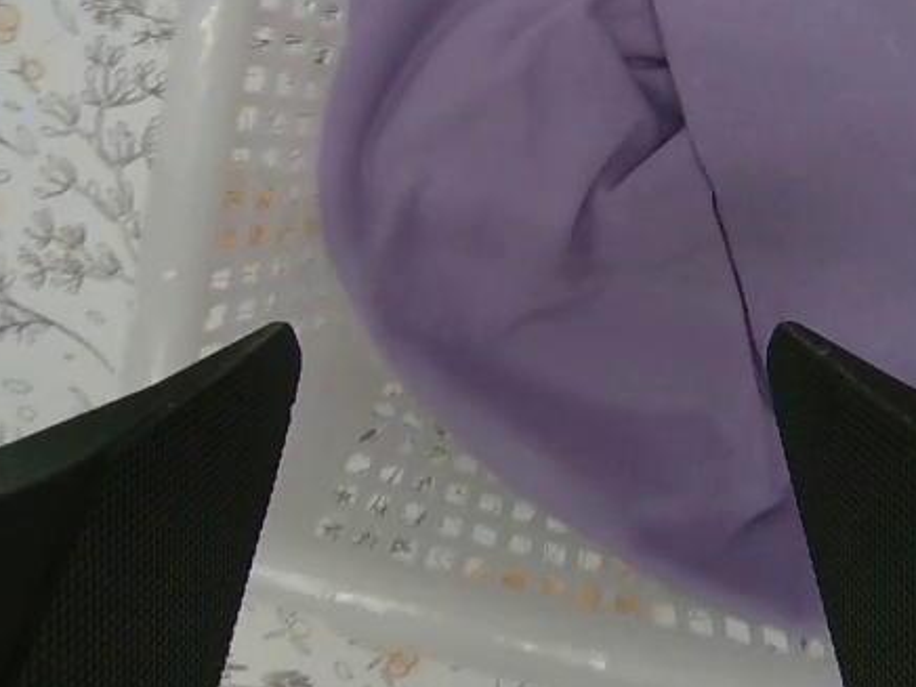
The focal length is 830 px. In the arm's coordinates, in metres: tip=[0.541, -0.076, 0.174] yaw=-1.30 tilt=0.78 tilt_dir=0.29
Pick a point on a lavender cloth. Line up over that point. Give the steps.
Lavender cloth: pixel (671, 97)
Spot straight below the gripper: (540, 277)
Offset right in the image ≈ 0.035 m
Offset up in the image ≈ 0.049 m
Image right, in the arm's axes = (cos(yaw), sin(yaw)) = (cos(-1.30), sin(-1.30)) = (0.267, -0.964)
Image up, in the arm's axes = (-sin(yaw), cos(yaw)) = (0.964, 0.267)
Move = offset right × image right + offset up × image up = 0.035 × (0.267, -0.964) + 0.049 × (0.964, 0.267) = (0.057, -0.021) m
New position = tip + move = (0.541, -0.076) + (0.057, -0.021) = (0.598, -0.097) m
Length of the move = √(0.057² + (-0.021)²) = 0.061 m
Lined up before moving (within 0.02 m)? 0.061 ≥ 0.02, so no
